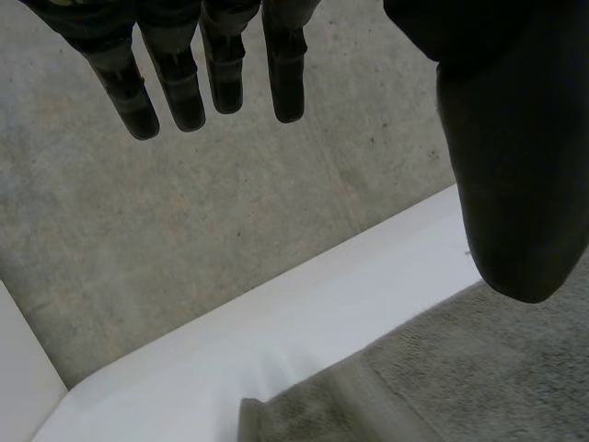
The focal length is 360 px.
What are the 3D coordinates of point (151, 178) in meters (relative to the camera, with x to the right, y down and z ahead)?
(-0.241, -0.077, 0.604)

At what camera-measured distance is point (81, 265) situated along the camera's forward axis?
0.585m

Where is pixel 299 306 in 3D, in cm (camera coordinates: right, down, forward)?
(0.6, 10.9, 48.0)

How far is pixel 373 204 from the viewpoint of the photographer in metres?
0.703

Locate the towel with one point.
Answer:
(442, 386)

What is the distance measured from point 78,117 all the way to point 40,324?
0.338 metres

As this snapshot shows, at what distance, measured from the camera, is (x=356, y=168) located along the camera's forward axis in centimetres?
69.1

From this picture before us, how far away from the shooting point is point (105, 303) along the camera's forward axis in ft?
1.958

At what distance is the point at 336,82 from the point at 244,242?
13.51 inches

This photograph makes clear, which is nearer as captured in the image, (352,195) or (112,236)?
(112,236)

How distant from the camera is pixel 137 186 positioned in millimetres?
599

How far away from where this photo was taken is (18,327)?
21.03 inches

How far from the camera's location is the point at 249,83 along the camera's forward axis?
635mm

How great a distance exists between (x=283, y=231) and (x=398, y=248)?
21.9cm

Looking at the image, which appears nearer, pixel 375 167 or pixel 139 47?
pixel 139 47

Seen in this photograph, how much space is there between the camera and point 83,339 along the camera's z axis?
1.939 feet

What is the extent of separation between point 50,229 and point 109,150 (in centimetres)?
15.7

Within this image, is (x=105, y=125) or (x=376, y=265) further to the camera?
(x=105, y=125)
